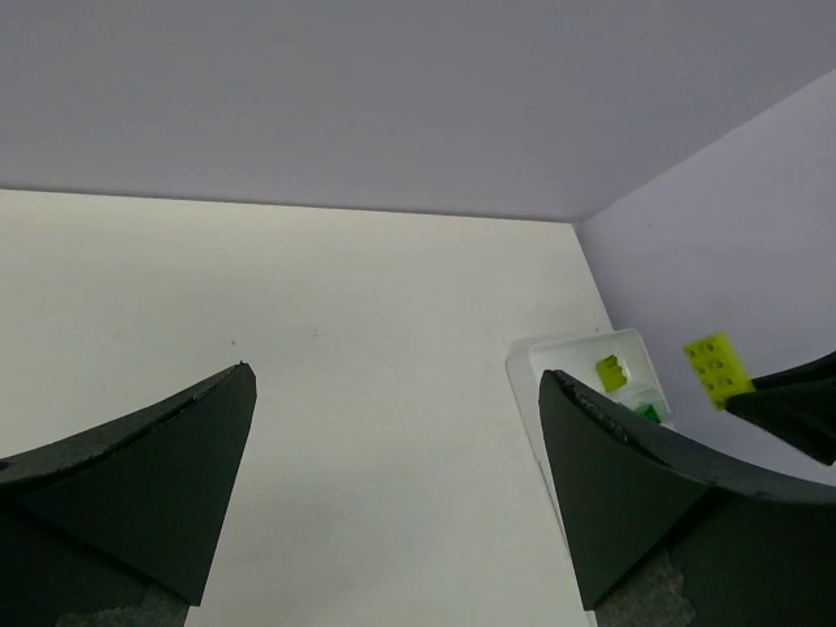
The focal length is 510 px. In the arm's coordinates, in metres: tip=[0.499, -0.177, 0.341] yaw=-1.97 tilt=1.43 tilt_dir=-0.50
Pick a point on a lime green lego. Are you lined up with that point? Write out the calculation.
Lime green lego: at (712, 355)
Where the gripper would land if lowered vertically: (170, 511)
Offset right in the picture ≈ 0.362 m
Offset up in the picture ≈ 0.132 m
Picture right, in the arm's axes = (cos(yaw), sin(yaw)) = (cos(-1.97), sin(-1.97)) = (-0.389, -0.921)
Picture up, in the arm's axes = (-sin(yaw), cos(yaw)) = (0.921, -0.389)
Move = offset right · picture right + offset up · picture up = 0.362 · (-0.389, -0.921) + 0.132 · (0.921, -0.389) = (-0.019, -0.385) m
Goal = tip + move = (0.499, -0.177) + (-0.019, -0.385) = (0.480, -0.562) m
Length of the move = √((-0.019)² + (-0.385)²) = 0.385 m
Lined up (within 0.02 m)? 0.385 ≥ 0.02, so no
